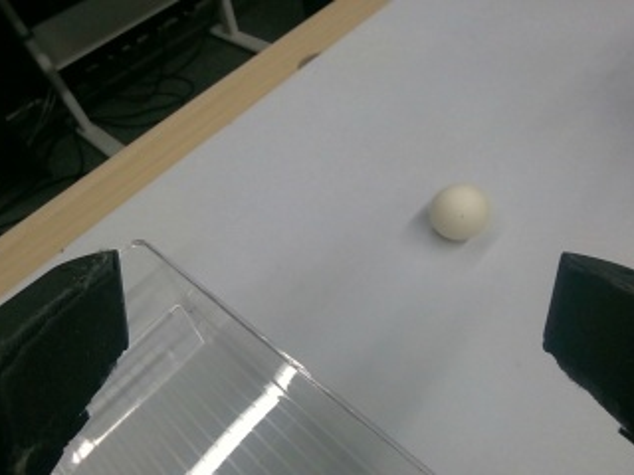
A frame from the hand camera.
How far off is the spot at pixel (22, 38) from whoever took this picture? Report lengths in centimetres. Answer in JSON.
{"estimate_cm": 127.7}
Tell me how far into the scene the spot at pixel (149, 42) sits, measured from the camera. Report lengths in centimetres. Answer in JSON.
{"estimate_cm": 198.5}
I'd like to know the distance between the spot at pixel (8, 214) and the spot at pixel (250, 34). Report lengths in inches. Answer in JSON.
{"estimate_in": 48.7}
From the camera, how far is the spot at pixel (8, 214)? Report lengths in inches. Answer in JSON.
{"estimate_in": 55.4}
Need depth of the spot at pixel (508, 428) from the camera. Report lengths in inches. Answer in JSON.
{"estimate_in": 9.6}
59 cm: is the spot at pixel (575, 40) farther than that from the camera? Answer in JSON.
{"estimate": false}
